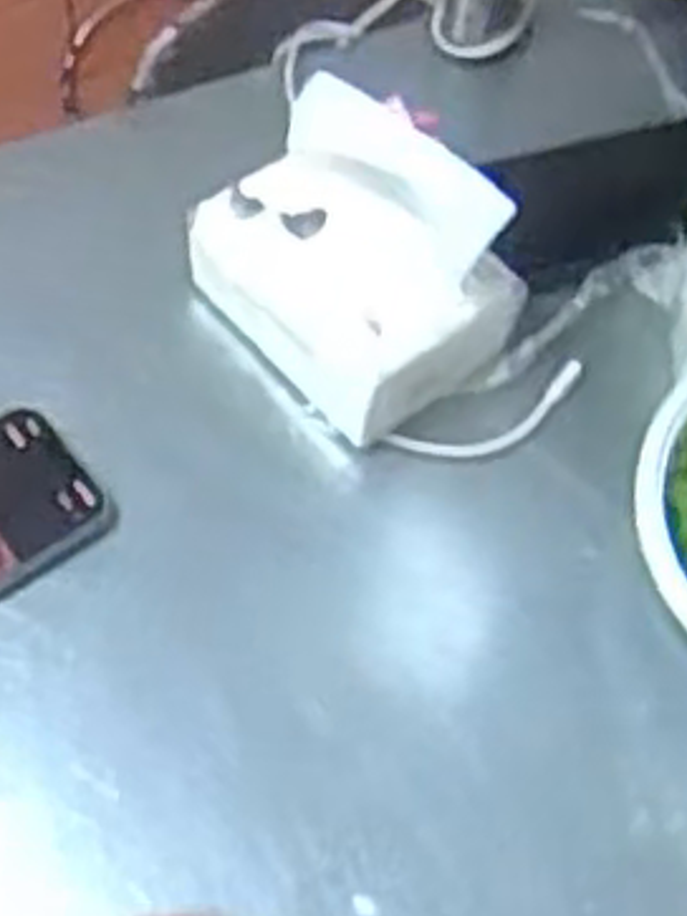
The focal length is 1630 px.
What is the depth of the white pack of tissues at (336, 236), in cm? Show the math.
Endpoints: (256, 168), (481, 369)
Actual size ≈ 13.0 cm
Size in the image = √((481 - 256)² + (369 - 168)²) = 302 px
Distance = focal length × actual size / size in the image = 1630 × 13.0 / 302 = 70.2 cm
